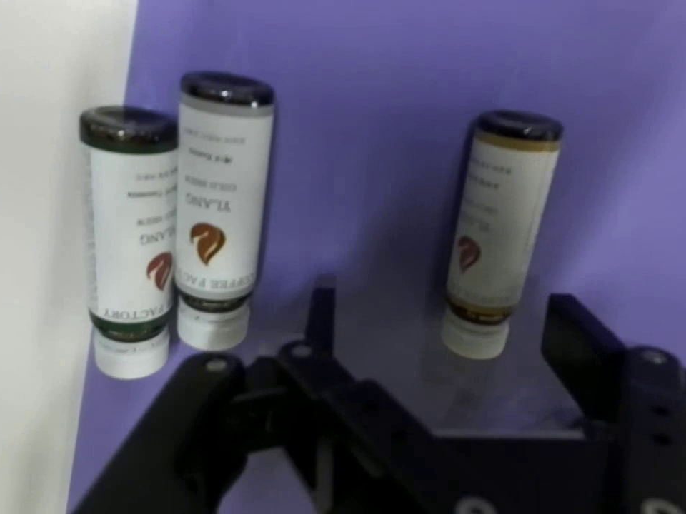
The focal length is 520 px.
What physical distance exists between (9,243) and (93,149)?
57mm

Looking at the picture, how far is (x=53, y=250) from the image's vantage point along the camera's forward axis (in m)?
0.168

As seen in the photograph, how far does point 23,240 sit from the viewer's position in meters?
0.165

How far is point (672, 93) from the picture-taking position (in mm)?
169

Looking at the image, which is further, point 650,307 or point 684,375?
point 650,307

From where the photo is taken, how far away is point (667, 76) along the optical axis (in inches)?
6.56

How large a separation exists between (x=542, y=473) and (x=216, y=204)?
101 mm

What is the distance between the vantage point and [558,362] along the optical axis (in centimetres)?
15.5

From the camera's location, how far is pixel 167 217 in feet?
0.483

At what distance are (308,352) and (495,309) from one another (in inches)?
2.97

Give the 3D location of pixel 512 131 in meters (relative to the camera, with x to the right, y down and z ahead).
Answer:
(0.048, -0.035, 0.147)

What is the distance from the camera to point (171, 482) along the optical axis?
0.269 ft

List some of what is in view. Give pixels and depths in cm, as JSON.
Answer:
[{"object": "purple mat", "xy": [345, 143], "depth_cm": 16.3}]

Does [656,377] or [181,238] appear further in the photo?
[181,238]

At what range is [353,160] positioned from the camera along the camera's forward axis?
16.6cm

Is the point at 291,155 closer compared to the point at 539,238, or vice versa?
the point at 291,155

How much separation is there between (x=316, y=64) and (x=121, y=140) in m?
0.058

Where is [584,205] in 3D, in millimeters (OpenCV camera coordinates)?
(85, -18, 184)
